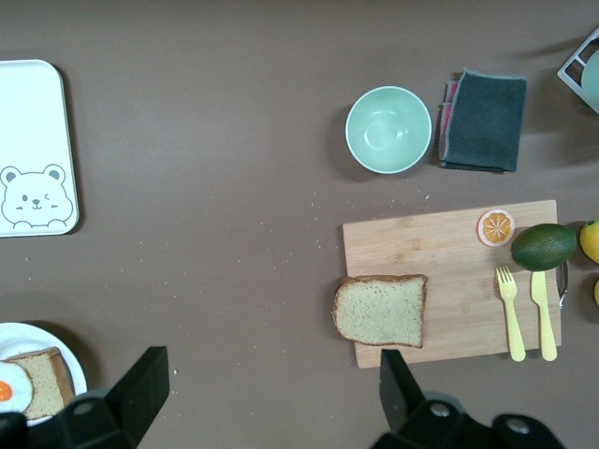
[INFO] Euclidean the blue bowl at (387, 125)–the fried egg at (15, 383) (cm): 71.6
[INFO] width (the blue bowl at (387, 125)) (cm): 11.9
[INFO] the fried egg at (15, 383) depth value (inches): 22.9
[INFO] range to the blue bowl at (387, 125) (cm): 53.6
